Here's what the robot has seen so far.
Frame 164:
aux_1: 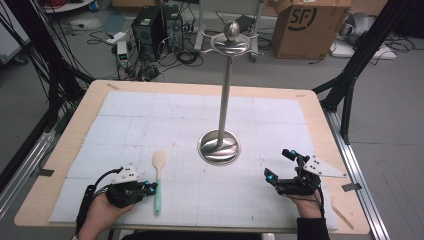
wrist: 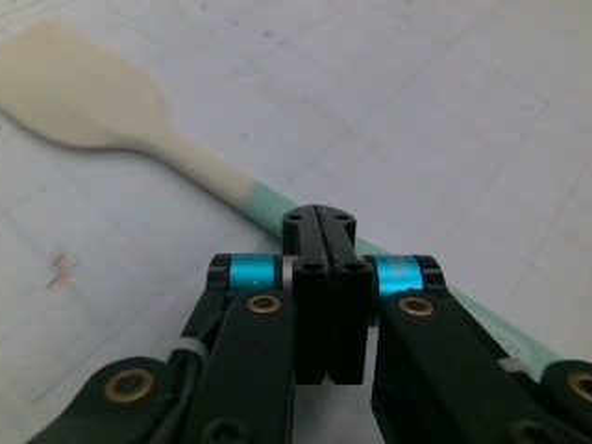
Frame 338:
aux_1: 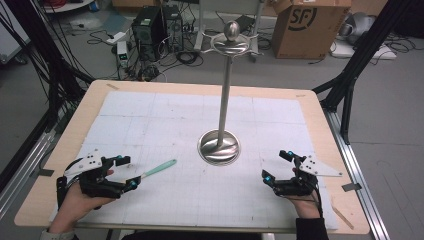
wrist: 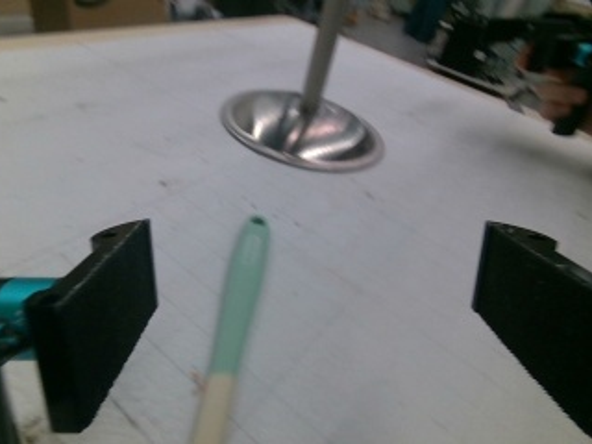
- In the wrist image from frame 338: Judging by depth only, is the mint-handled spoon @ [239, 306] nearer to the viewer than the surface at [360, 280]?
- yes
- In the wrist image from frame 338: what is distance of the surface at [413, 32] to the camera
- about 157.8 in
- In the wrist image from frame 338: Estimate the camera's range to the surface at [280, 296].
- about 8.1 in
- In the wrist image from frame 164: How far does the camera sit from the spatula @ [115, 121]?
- about 5.1 in
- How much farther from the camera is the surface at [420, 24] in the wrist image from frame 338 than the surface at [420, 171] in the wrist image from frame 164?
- 149.1 in
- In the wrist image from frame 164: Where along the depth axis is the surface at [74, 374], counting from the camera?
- about 3.5 in
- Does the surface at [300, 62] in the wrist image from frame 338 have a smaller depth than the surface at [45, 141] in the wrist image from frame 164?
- no
